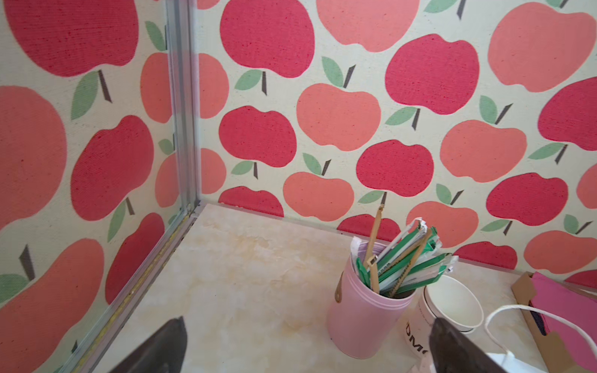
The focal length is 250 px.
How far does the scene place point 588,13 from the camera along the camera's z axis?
0.430m

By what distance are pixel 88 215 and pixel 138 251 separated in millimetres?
174

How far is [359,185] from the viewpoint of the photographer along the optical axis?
0.637 meters

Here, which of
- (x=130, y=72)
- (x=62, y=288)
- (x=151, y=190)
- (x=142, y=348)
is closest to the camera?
(x=142, y=348)

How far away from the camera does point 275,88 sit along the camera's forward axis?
1.785 feet

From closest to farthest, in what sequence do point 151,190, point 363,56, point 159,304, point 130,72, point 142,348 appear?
point 142,348 < point 130,72 < point 159,304 < point 363,56 < point 151,190

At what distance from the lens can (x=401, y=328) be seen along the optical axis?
48.7cm

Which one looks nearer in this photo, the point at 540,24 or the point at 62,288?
the point at 62,288

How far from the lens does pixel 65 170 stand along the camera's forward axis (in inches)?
12.98

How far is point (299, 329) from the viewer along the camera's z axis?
1.483ft

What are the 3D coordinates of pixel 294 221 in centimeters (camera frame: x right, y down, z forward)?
(-0.9, 9.2, 70.9)

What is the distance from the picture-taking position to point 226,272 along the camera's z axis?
518mm

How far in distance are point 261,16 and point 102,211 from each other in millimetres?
422

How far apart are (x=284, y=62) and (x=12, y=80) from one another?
0.389 meters

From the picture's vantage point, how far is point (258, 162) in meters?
0.637

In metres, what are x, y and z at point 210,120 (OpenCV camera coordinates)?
(-0.204, -0.144, 0.594)

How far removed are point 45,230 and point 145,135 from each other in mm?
211

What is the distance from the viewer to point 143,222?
1.740 feet

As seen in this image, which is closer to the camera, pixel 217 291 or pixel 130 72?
pixel 130 72

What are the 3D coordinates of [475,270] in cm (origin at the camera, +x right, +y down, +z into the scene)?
(46.5, 20.6, 64.7)

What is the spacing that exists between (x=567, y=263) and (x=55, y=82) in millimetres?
1142

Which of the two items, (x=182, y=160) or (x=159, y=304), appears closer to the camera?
(x=159, y=304)

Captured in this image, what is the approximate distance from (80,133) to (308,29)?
40.1 centimetres
